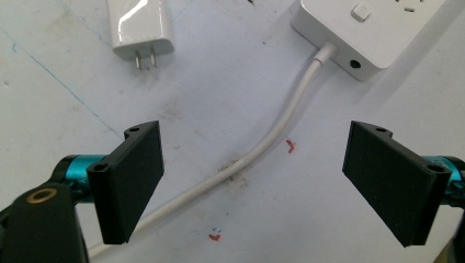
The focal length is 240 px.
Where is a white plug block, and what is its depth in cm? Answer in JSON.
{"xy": [140, 26], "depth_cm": 18.8}
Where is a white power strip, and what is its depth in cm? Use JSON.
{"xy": [372, 27], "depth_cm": 18.2}
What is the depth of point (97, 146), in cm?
20.2
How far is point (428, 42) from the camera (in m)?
0.211
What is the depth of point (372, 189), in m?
0.090
